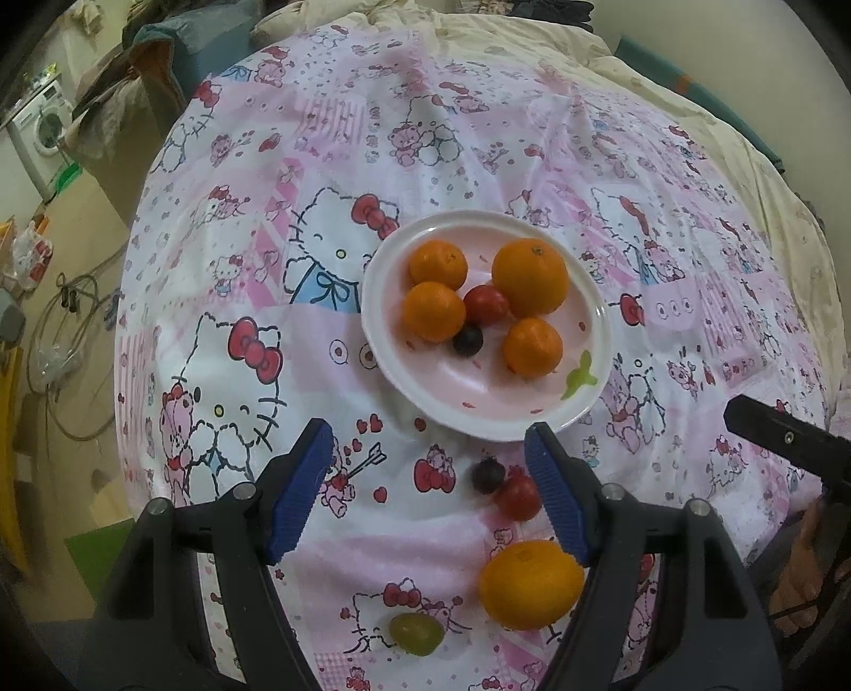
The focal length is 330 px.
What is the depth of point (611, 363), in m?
0.22
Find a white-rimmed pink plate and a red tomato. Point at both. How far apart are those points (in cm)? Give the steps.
White-rimmed pink plate: pixel (474, 397), depth: about 22.1 cm
Red tomato: pixel (485, 305), depth: about 22.8 cm
Offset across the image: about 6.4 cm
Depth offset = 22.8 - 22.1 = 0.7 cm
Straight-line distance = sqrt(offset across the image^2 + depth offset^2) = sqrt(6.4^2 + 0.7^2) = 6.4 cm
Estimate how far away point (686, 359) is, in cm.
26.4
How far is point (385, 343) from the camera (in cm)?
21.0
